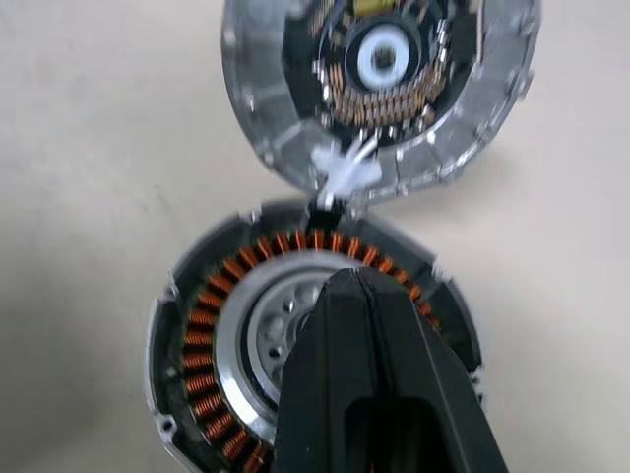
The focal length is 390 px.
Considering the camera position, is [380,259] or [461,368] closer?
[461,368]

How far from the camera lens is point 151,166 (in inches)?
6.33

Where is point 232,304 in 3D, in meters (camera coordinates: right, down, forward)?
(-0.022, 0.019, 0.113)

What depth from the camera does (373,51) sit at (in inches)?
4.46

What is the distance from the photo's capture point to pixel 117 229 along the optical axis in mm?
143

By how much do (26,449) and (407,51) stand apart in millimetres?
155

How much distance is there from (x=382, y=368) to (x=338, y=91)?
85 mm

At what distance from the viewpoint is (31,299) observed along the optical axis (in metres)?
0.125

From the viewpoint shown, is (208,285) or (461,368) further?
(208,285)

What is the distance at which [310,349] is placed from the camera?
0.067 metres

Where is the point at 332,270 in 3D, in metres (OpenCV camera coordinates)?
(0.007, 0.011, 0.124)

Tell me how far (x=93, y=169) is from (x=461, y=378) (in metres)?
0.153

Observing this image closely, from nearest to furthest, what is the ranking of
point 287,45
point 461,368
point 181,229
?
point 461,368 < point 287,45 < point 181,229

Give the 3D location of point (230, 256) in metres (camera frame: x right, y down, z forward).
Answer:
(-0.025, 0.006, 0.124)

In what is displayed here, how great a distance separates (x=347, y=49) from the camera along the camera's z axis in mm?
112

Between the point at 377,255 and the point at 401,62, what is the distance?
0.061m

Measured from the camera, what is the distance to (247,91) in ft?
0.354

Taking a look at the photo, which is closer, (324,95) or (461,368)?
(461,368)

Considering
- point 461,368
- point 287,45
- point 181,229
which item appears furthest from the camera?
point 181,229

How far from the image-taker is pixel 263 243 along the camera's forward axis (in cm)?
12.8

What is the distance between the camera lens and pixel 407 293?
77 mm

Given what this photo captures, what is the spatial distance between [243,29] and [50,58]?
138mm

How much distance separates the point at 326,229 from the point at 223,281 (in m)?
0.040
